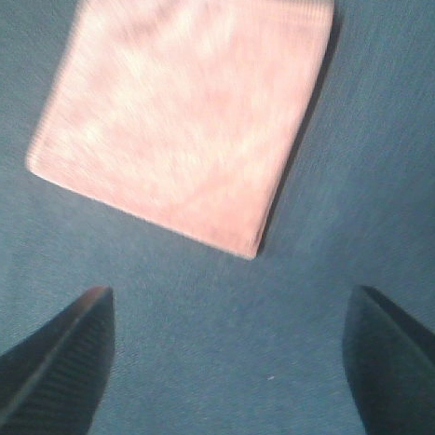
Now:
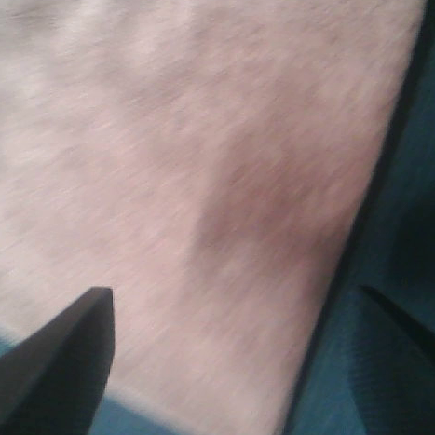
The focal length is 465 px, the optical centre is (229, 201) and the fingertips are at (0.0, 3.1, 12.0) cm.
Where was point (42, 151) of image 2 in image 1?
[138, 97]
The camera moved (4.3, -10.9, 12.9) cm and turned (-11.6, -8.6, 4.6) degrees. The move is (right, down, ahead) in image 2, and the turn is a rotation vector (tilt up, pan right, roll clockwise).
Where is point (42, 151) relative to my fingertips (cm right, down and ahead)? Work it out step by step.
Same point in image 1: (138, 97)
Lens distortion: small
Corrected for the turn = (138, 97) rotated by (11.6, 8.6, -4.6) degrees = (193, 1)
Disparity in x = 193 − 42 = 151 px
Pixels from centre = 193 − 229 = -36 px
Depth = (focal length × move right − pixels from centre × move ahead) / disparity = (465 × 4.3 − (-36) × 12.9) / 151 = (1999.5 − (-464.4)) / 151 = 2463.9 / 151 = 16.3 cm
Right of the camera = (x − centre x) × depth / focal length = (42 − 229) × 16.3 / 465 = -6.6 cm
Down from the camera = (y − centre y) × depth / focal length = (151 − 201) × 16.3 / 465 = -1.8 cm
Offset = (right, down, depth) − fingertips = (-6.6, -1.8, 16.3) − (0.0, 3.1, 12.0) = (-6.6, -4.9, 4.3) cm
Is that point where the fingertips would close? no
